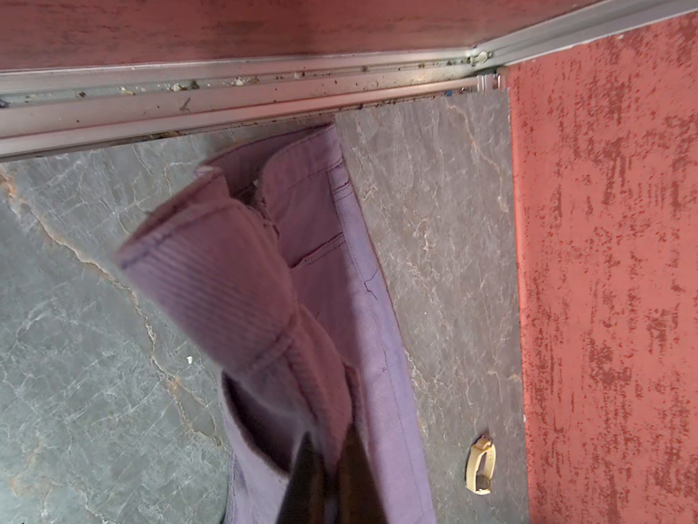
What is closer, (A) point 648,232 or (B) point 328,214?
(B) point 328,214

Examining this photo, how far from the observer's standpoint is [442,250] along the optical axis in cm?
46.1

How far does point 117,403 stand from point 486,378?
19.20 inches

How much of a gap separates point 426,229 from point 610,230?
26.0 cm

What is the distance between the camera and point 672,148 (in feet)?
1.39

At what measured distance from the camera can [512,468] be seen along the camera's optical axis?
2.162 feet

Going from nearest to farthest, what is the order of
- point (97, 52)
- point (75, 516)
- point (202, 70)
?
point (97, 52), point (75, 516), point (202, 70)

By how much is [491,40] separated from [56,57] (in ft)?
1.62

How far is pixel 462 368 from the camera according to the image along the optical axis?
0.52 m

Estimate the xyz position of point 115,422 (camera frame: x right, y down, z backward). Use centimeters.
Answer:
(-16.6, 10.6, -25.4)

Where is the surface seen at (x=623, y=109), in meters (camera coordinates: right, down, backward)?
(0.327, -0.172, -0.443)

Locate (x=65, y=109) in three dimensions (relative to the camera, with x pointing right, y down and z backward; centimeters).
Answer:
(-20.7, -10.4, -24.7)

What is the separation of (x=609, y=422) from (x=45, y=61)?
77.0cm

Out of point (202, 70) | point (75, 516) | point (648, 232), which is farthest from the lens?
point (648, 232)

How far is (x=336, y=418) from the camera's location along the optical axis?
0.279 ft

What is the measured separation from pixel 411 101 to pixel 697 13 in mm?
295

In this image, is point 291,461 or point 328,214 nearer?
point 291,461

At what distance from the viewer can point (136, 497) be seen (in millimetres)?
270

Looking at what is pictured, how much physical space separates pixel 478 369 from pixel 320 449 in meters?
0.51

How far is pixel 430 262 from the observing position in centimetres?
44.9

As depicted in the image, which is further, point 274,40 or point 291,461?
point 274,40

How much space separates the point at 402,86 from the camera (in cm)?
40.7

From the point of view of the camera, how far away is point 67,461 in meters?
0.24
